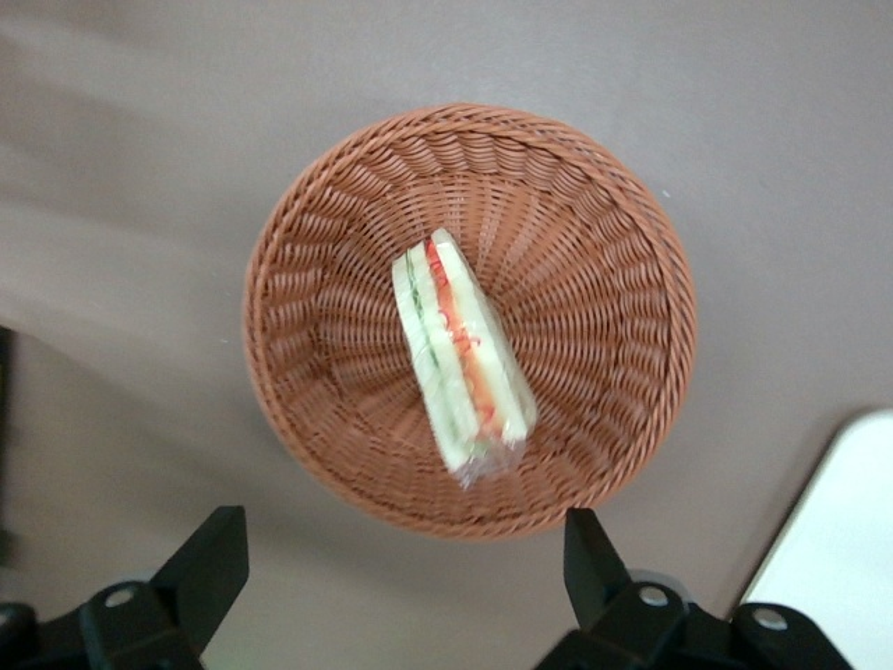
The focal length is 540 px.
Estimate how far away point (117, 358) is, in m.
0.437
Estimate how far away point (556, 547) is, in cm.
45.6
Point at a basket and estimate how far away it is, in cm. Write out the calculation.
Location: (568, 243)
Edge pixels: (246, 321), (694, 321)
Size in the image = 694 - 246 = 448 px
Actual size ≈ 28.7 cm
Distance = focal length · actual size / size in the image = 540 · 28.7 / 448 = 34.6 cm
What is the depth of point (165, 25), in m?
0.358
